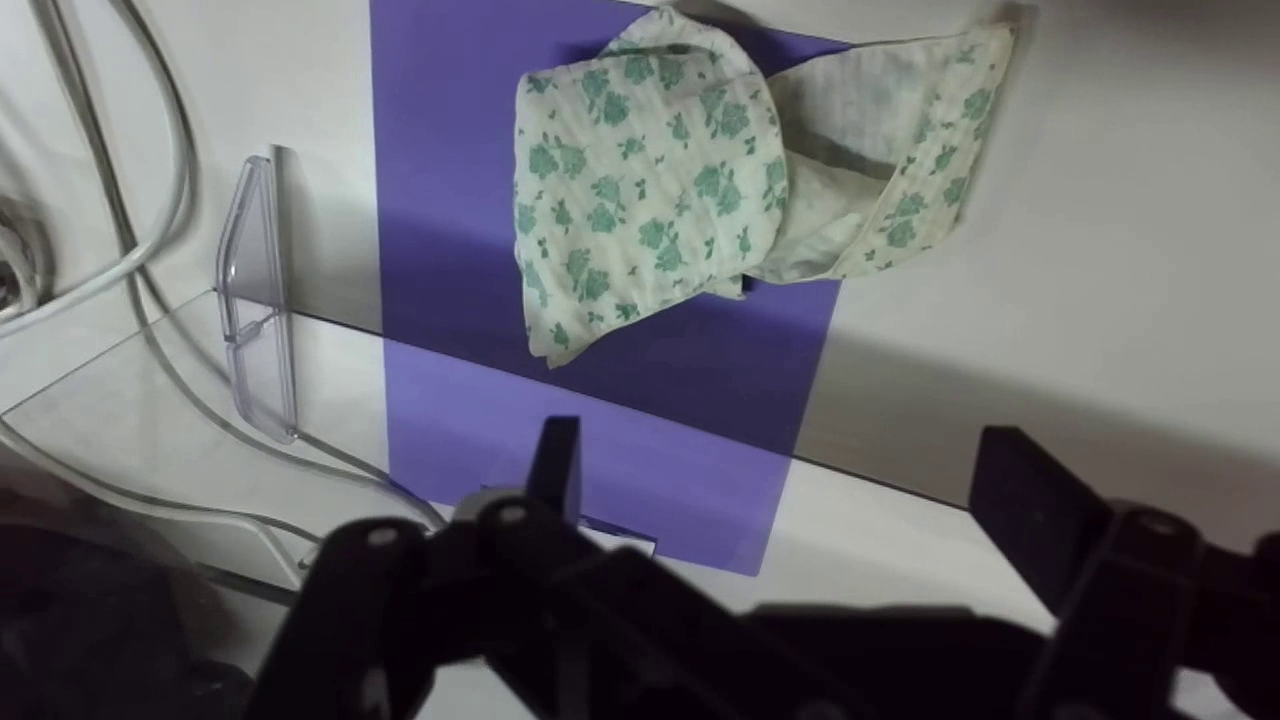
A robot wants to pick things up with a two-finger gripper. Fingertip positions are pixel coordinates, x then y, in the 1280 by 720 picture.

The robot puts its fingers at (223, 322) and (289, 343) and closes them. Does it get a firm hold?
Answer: Yes

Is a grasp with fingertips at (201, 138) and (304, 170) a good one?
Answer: No

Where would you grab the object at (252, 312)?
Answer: [[211, 331], [303, 356]]

